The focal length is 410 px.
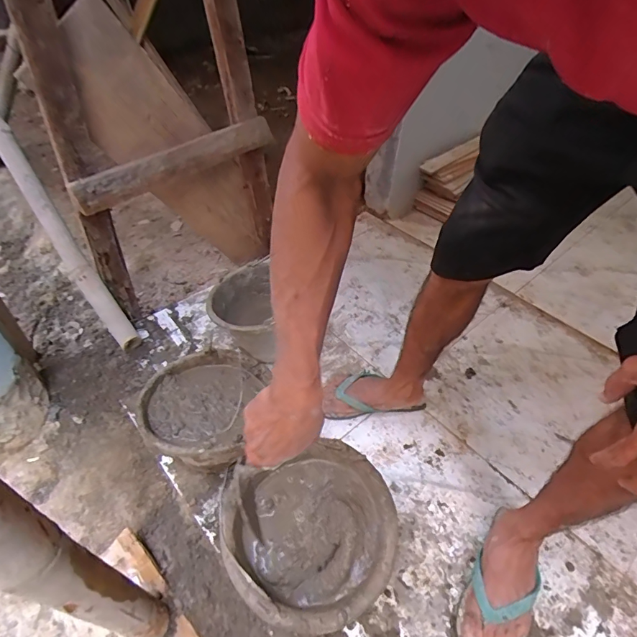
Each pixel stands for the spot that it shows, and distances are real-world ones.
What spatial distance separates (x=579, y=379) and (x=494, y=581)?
1.784ft

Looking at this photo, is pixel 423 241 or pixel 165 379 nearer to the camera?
pixel 165 379

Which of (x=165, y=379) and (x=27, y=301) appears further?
(x=27, y=301)

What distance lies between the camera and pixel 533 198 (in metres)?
0.476

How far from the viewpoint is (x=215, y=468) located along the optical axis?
0.771 m

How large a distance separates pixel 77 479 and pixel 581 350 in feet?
3.908

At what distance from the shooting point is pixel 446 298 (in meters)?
0.663

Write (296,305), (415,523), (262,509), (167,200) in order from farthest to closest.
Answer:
1. (167,200)
2. (415,523)
3. (262,509)
4. (296,305)

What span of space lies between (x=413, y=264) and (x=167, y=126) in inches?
30.31

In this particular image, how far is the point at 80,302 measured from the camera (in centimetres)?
125.1

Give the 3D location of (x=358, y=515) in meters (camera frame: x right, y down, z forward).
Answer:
(0.059, 0.292, 0.609)

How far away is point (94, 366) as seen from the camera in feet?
3.125

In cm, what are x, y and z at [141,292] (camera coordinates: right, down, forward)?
(-53.2, -7.7, 124.0)

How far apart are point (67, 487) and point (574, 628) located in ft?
3.042

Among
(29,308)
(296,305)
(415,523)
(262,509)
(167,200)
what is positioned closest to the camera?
(296,305)

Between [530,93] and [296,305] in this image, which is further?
[530,93]

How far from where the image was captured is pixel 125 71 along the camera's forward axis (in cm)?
80.9

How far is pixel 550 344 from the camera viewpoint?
103.9cm

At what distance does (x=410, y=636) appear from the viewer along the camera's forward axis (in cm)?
62.6

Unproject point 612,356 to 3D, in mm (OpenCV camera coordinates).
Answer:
(733, 96, 1025)

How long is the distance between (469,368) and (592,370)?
30.9 centimetres

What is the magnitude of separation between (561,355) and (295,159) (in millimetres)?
938

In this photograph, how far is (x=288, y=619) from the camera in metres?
0.505
